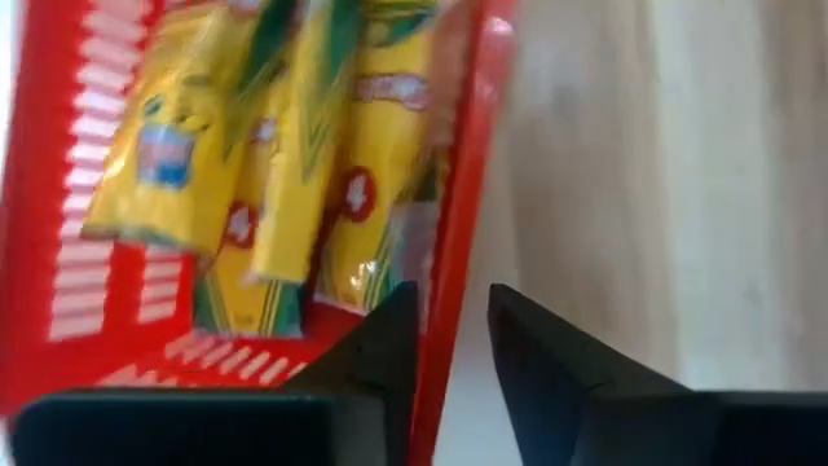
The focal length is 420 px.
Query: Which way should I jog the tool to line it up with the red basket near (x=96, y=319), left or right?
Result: Left
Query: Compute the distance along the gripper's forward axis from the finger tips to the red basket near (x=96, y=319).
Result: Approximately 16 mm
